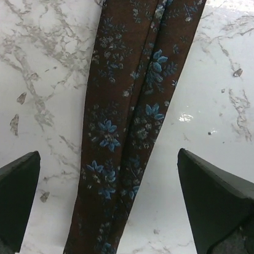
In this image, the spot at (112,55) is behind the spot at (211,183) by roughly 45 millimetres.
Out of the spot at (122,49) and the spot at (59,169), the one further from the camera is the spot at (59,169).
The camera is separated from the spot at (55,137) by 175 millimetres.
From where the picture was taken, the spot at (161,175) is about 184 millimetres away.
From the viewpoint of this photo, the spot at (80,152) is 179 millimetres away.
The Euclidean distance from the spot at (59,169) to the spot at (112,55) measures 94 millimetres.
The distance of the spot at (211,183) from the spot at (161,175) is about 83 millimetres.
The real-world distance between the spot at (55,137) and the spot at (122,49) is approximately 80 millimetres.
